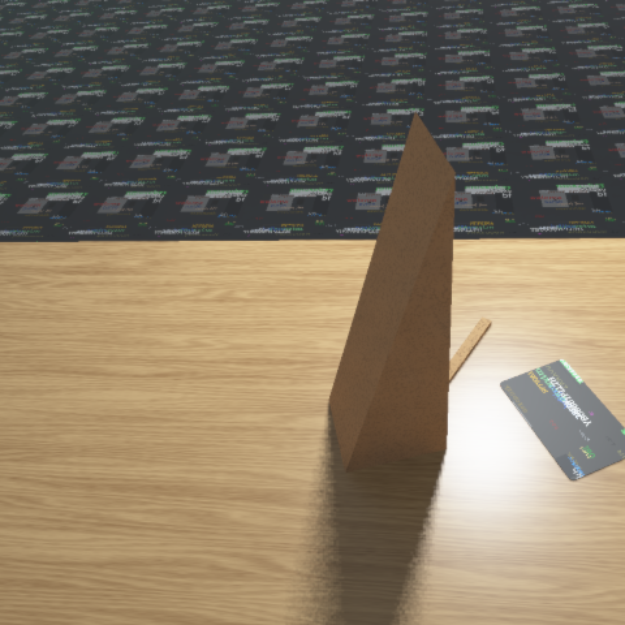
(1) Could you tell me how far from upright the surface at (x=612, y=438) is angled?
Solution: 90 degrees
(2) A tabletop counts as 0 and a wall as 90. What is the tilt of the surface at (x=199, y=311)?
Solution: 0 degrees
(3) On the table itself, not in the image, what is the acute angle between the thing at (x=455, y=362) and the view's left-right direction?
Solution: 53 degrees
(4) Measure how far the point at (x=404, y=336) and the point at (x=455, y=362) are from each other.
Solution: 14 cm
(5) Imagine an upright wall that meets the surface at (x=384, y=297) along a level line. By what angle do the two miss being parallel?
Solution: 18 degrees
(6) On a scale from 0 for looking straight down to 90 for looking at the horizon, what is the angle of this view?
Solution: 48 degrees
